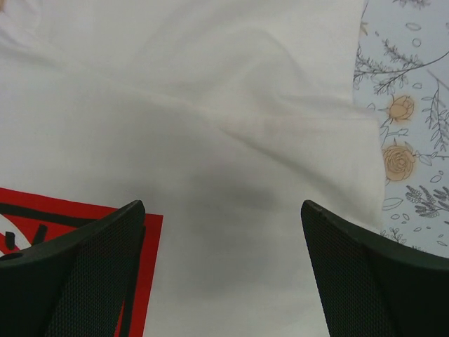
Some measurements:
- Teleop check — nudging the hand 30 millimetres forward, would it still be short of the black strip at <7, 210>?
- No.
